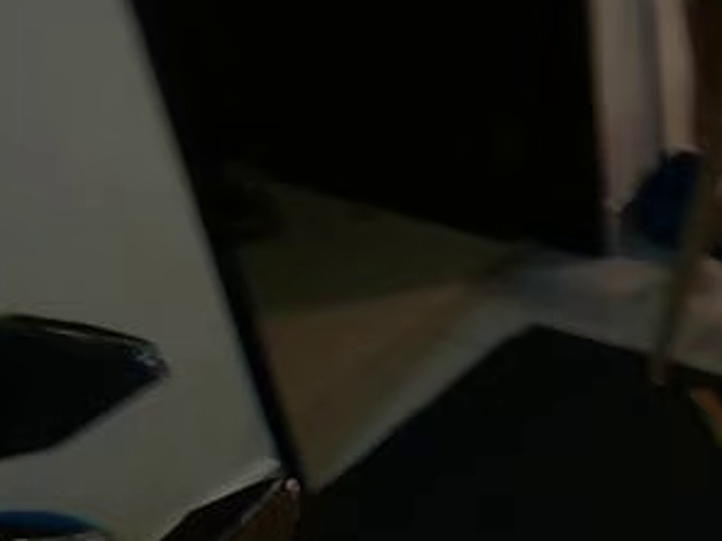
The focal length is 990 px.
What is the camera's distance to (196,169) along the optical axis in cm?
111.3

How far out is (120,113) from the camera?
1.042 metres

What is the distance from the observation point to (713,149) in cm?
127.4

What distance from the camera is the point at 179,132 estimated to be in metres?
1.091
